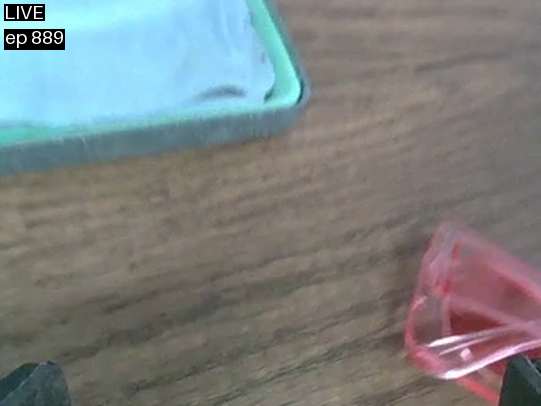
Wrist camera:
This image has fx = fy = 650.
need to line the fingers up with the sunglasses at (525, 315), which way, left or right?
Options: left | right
right
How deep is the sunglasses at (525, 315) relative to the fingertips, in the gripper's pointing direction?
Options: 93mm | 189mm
93mm
